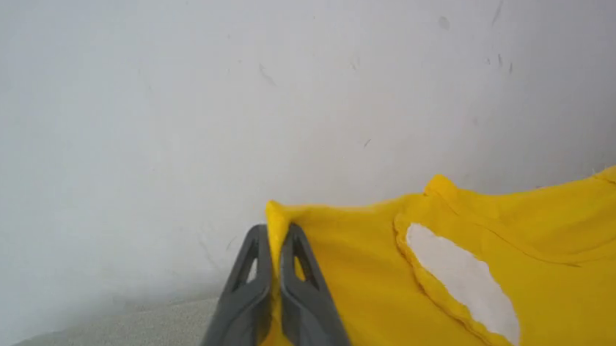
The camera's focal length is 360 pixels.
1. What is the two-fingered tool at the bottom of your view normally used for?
Gripping and picking things up.
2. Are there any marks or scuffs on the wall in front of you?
Yes, the wall has several small dark marks and scuffs.
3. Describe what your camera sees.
My dark gripper is in front of a bright yellow cloth with a white patch, with a pale, scuffed wall behind it.
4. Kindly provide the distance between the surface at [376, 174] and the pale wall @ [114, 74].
roughly 0.334 m
